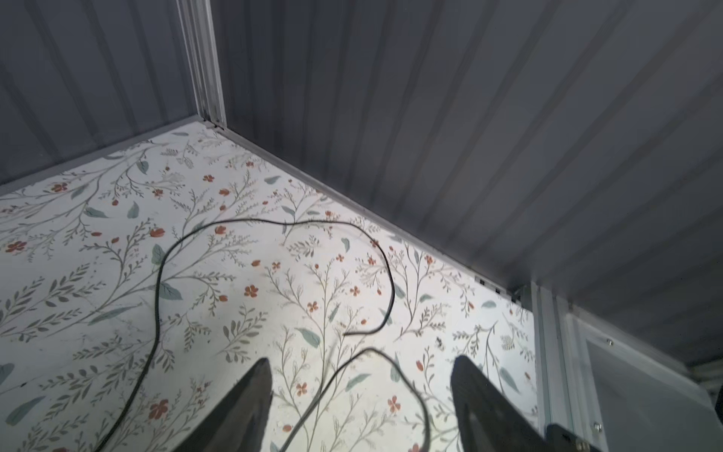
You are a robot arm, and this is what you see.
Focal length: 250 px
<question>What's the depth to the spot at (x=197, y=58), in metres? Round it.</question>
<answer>0.48 metres, roughly.</answer>
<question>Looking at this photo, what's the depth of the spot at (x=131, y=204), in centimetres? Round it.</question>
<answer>It's 35 centimetres away.</answer>
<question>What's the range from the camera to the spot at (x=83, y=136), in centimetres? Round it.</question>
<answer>40 centimetres.</answer>
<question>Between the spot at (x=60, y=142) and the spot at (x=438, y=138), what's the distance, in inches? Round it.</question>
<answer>22 inches</answer>
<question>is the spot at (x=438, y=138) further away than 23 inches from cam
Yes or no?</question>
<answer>no</answer>
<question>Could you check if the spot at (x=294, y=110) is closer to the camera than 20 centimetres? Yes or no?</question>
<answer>no</answer>
